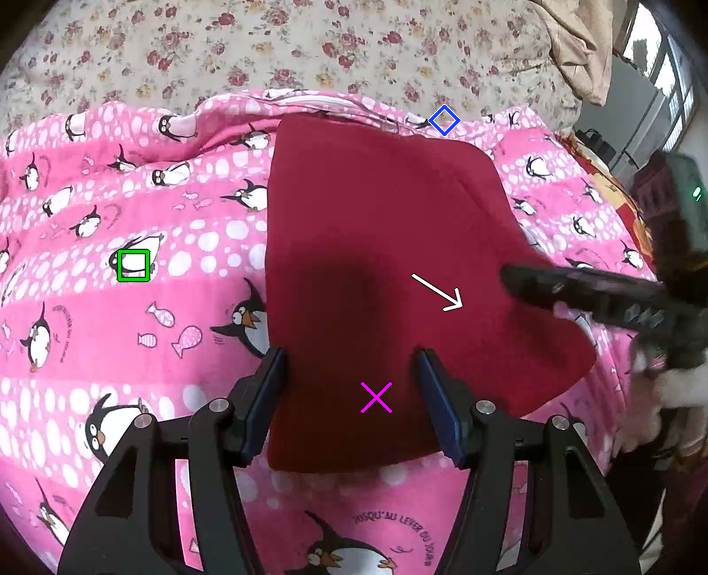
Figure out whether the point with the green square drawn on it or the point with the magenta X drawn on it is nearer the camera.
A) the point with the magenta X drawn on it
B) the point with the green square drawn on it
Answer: A)
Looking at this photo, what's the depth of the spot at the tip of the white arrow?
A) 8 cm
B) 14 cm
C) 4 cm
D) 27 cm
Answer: B)
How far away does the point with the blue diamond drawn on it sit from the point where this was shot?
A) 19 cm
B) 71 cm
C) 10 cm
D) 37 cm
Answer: D)
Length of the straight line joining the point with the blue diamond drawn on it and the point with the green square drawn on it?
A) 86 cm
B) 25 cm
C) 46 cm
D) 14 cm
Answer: C)
